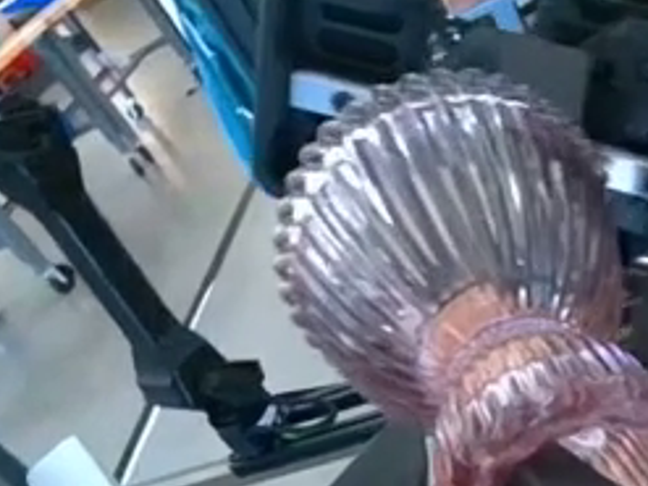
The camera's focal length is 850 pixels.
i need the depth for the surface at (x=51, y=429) approximately 322 centimeters
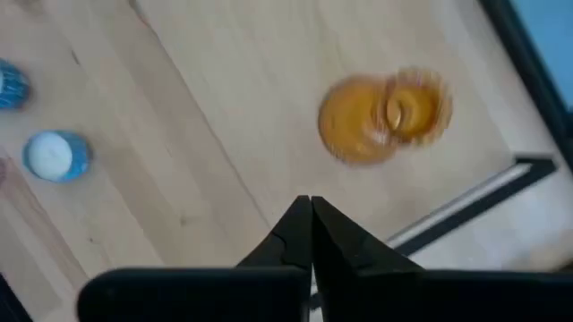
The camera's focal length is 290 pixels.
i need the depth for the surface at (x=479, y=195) approximately 23 centimeters
